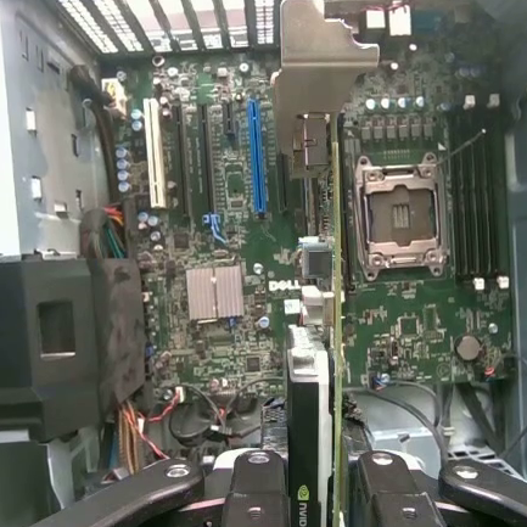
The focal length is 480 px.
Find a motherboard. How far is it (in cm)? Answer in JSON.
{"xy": [234, 234], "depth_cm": 39.6}
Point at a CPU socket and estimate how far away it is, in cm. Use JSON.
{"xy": [399, 197], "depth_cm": 39.6}
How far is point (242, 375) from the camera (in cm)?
40.1
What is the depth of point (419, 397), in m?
0.41
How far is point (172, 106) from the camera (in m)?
0.39
